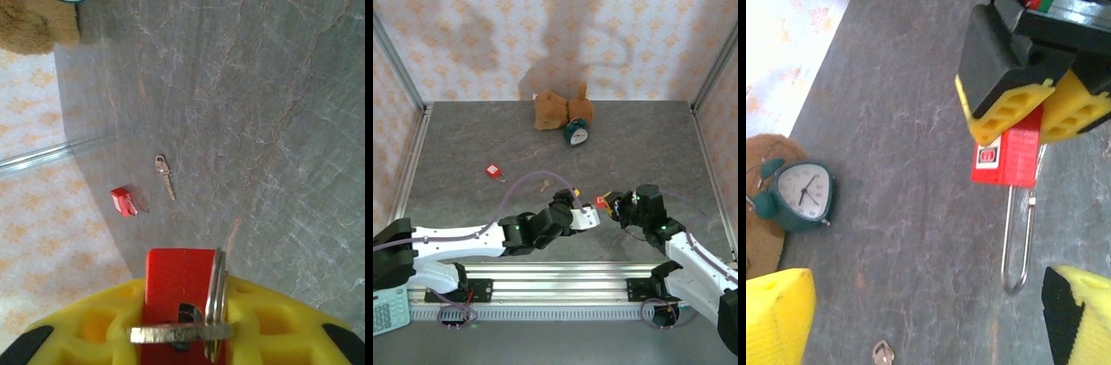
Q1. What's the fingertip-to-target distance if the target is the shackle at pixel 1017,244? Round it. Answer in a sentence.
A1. Right now, the shackle at pixel 1017,244 is 0.20 m from the gripper tips.

